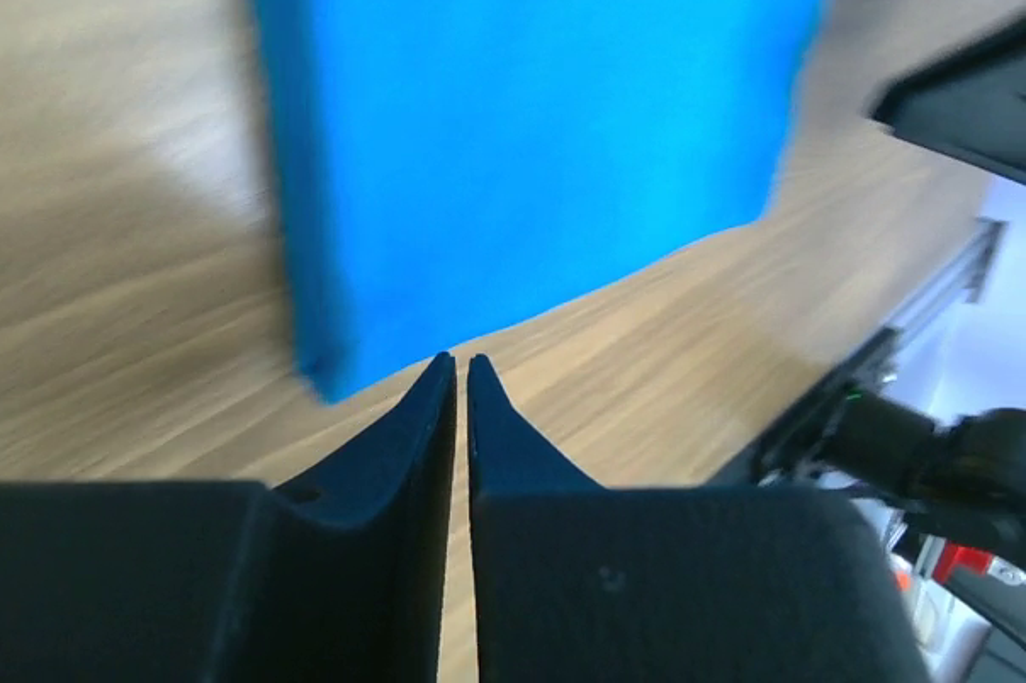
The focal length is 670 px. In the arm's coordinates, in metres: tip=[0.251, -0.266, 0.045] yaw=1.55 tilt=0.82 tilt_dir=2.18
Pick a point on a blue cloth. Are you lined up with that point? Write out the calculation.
Blue cloth: at (534, 67)
Spot straight below the gripper: (393, 314)
Gap right in the image ≈ 0.048 m
Gap up in the image ≈ 0.056 m
Image right, in the arm's axes = (cos(yaw), sin(yaw)) = (cos(1.55), sin(1.55)) = (0.021, 1.000)
Image up, in the arm's axes = (-sin(yaw), cos(yaw)) = (-1.000, 0.021)
Move = gap right × image right + gap up × image up = 0.048 × (0.021, 1.000) + 0.056 × (-1.000, 0.021) = (-0.055, 0.049) m
New position = tip + move = (0.251, -0.266) + (-0.055, 0.049) = (0.196, -0.217) m
Length of the move = √((-0.055)² + 0.049²) = 0.074 m
Lined up (within 0.02 m)? 0.074 ≥ 0.02, so no
